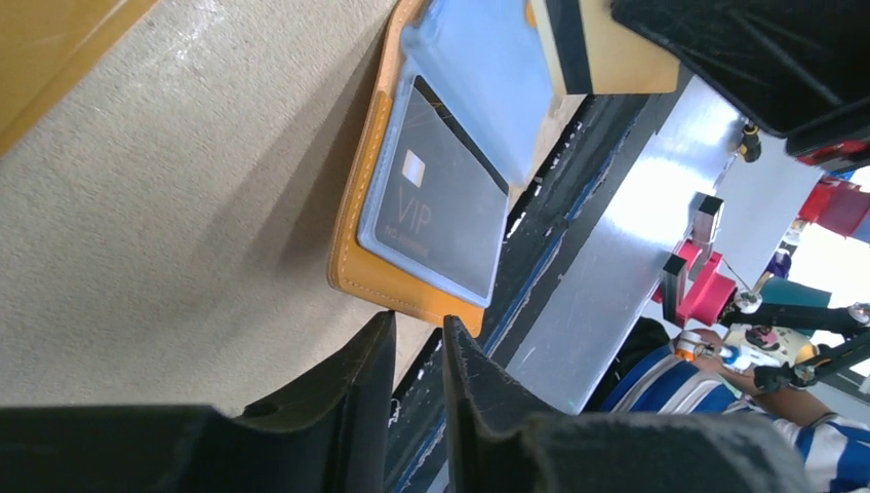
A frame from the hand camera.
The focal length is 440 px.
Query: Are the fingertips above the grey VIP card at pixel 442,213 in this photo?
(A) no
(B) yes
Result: (A) no
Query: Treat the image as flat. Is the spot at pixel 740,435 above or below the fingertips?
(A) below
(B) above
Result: (A) below
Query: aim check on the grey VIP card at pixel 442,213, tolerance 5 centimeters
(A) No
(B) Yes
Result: (B) Yes
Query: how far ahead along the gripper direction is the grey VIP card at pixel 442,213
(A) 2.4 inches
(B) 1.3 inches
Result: (B) 1.3 inches
